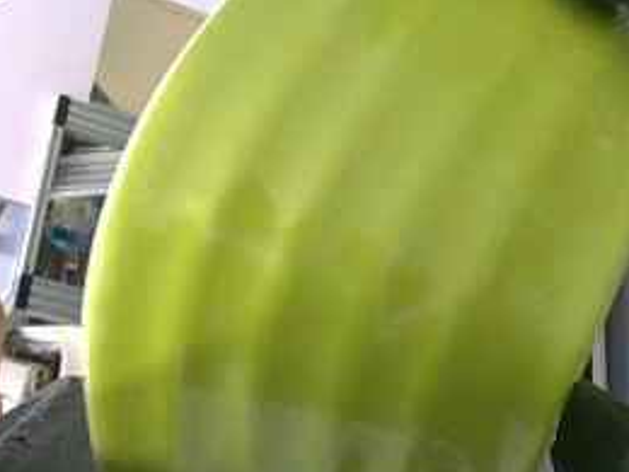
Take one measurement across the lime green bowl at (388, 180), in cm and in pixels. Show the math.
Physical size ≈ 5.3 cm
Opposite edges: (126, 151), (589, 349)
Apparent size = sqrt((589 - 126)^2 + (349 - 151)^2) = 504 px
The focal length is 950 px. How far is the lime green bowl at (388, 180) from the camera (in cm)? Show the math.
Depth = focal length * physical size / apparent size = 950 * 5.3 / 504 = 10.0 cm
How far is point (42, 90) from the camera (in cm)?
248.2
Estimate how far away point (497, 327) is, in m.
0.099
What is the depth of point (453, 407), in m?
0.101
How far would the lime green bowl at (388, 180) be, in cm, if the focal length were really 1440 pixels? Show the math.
Depth = focal length * physical size / apparent size = 1440 * 5.3 / 504 = 15.1 cm
